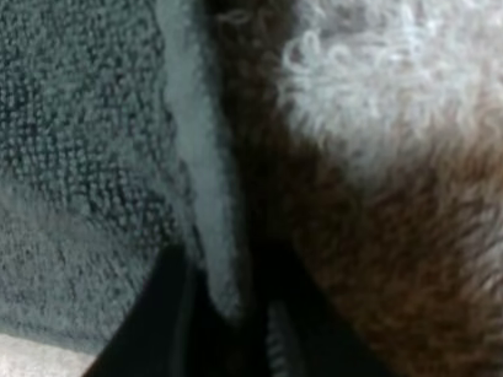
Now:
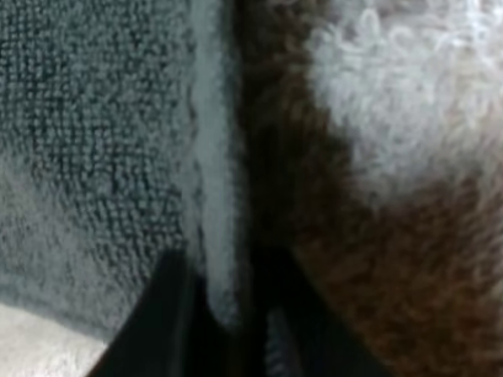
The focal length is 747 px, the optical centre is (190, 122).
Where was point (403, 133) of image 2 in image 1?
[361, 146]
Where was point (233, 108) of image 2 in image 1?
moved
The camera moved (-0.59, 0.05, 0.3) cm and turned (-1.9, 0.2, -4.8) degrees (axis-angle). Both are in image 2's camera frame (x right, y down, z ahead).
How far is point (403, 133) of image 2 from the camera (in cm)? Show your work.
In image 1: (361, 146)
Lens distortion: small
With the camera's turn undone = (361, 146) rotated by (1.9, -0.2, 4.8) degrees = (357, 135)
Disparity in x = 357 − 403 = -46 px
Pixels from centre = 357 − 190 = 167 px
Depth = (focal length × move right − pixels from centre × move ahead) / disparity = (747 × (-0.59) − 167 × 0.3) / (-46) = (-440.73 − 50.1) / (-46) = -490.83 / (-46) = 10.7 cm
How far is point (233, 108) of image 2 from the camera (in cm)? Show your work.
In image 1: it moved, so can't triangulate
Depth ≈ 10.4 cm
